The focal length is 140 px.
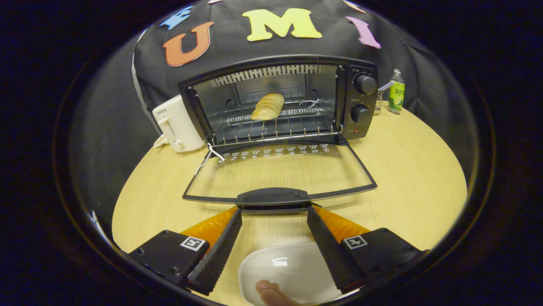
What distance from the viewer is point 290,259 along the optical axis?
0.370 ft

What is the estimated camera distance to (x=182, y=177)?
0.245m

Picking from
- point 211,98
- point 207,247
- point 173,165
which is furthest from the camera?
point 173,165

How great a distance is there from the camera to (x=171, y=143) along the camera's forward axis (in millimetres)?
280

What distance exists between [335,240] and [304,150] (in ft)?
0.671

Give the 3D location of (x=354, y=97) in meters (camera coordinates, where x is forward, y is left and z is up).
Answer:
(0.174, -0.126, 0.111)

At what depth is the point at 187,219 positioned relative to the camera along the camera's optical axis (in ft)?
0.551

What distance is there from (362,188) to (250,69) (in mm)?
222

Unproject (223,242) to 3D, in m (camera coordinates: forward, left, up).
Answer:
(0.081, 0.038, -0.071)

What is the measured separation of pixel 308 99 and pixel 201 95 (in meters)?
0.274

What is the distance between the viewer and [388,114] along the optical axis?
1.132 feet

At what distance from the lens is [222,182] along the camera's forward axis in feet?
0.728

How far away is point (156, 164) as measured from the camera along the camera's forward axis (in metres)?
0.298

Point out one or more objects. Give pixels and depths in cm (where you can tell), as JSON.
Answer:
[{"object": "wire rack", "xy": [275, 128]}, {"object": "pale ridged bread roll", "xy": [268, 106]}, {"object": "white pop-up toaster", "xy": [178, 123], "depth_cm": 24.0}, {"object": "empty white plate", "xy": [292, 272]}, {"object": "black toaster oven", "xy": [360, 100], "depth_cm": 17.5}, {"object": "green-labelled bottle", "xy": [396, 91]}]

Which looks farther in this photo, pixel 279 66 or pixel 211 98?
pixel 211 98

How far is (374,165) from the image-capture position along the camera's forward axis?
203 mm

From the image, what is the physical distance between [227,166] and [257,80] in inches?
11.48

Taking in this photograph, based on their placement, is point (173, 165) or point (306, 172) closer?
point (306, 172)
